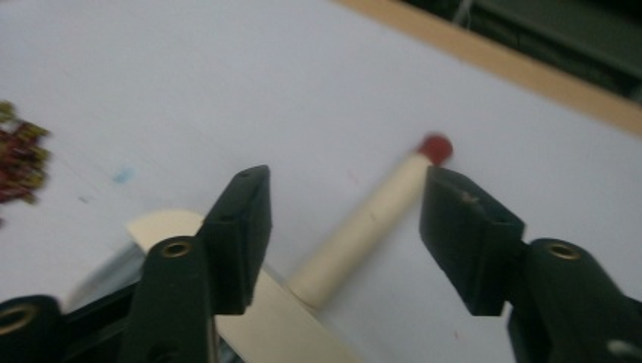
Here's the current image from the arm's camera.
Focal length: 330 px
farther from camera: the surface at (67,277) than the surface at (535,191)? -> no
Between the surface at (246,232) and the surface at (315,209), which is nearer the lens? -> Of the surface at (315,209) and the surface at (246,232), the shallower in depth is the surface at (246,232).
What depth would a depth sensor at the camera report for the surface at (118,64)? A rough figure will do. -> In camera coordinates, the surface at (118,64) has a depth of 10 in.
